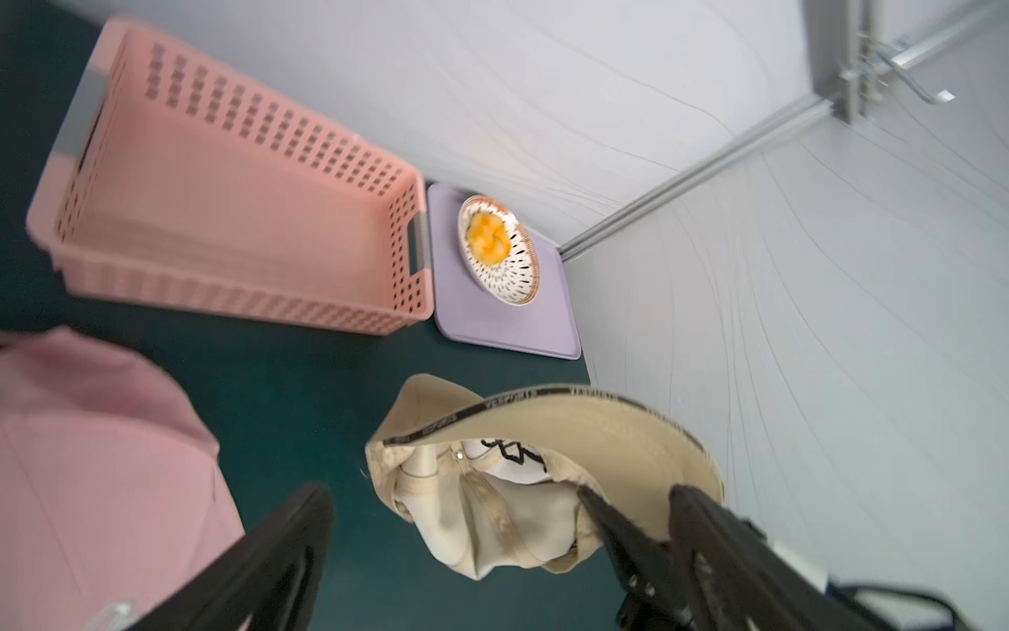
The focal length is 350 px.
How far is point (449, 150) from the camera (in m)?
0.59
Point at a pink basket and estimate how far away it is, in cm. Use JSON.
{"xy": [212, 200], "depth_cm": 36.3}
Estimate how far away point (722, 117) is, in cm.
63.3
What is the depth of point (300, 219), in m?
0.42
